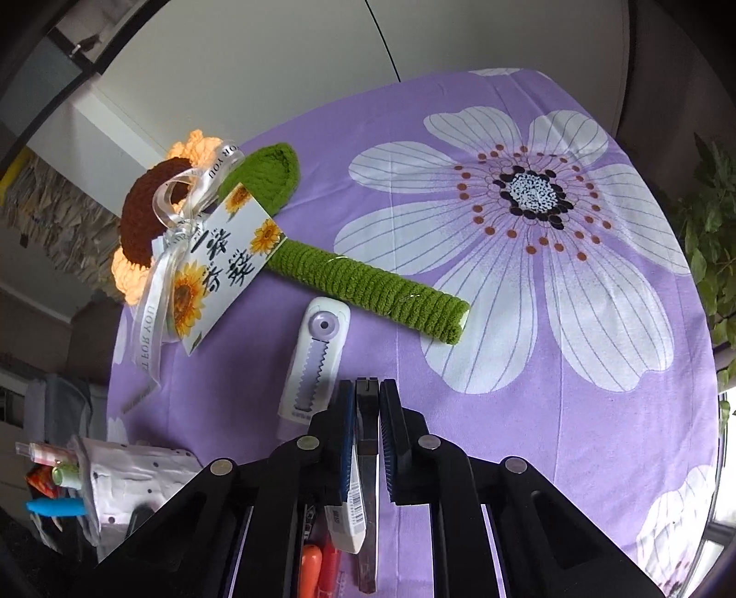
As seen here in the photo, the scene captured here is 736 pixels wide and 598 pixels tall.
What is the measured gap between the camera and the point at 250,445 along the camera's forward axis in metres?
0.152

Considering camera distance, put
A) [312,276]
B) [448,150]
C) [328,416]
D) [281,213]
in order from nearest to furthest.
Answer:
[328,416], [312,276], [448,150], [281,213]

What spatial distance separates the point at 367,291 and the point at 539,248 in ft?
0.324

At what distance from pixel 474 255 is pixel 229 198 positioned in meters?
0.181

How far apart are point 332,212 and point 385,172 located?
5.0cm

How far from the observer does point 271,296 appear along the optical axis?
0.605 ft

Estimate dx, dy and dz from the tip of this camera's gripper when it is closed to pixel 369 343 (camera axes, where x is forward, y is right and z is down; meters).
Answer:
(0.020, 0.001, -0.021)

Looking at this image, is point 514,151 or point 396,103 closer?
point 514,151

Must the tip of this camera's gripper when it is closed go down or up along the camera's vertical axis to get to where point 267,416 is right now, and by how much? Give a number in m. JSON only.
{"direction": "down", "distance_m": 0.025}

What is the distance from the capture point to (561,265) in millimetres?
125

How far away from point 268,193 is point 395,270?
0.132 meters

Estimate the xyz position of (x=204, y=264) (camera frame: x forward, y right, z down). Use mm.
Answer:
(180, -118, -36)

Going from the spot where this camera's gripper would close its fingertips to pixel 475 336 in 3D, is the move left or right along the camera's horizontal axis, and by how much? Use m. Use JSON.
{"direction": "right", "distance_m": 0.052}

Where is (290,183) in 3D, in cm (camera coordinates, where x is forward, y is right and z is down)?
(20.7, -6.1, -10.6)

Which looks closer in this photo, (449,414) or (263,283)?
(449,414)

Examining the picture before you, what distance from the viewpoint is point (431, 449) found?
7.6cm

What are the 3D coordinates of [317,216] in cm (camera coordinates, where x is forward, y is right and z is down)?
(19.5, -3.5, -7.1)

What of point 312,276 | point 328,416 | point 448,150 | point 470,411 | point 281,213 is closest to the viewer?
point 328,416

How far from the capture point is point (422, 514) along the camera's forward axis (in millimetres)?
108

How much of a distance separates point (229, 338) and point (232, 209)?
0.311 ft

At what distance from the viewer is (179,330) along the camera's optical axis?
0.568 feet

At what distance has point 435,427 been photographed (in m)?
0.123

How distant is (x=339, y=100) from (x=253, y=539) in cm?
36.3

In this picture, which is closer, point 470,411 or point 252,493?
point 252,493

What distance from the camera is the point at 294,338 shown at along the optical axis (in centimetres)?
16.7

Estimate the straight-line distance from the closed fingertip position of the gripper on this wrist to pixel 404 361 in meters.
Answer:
0.025

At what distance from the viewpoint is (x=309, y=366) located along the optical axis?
0.134 metres
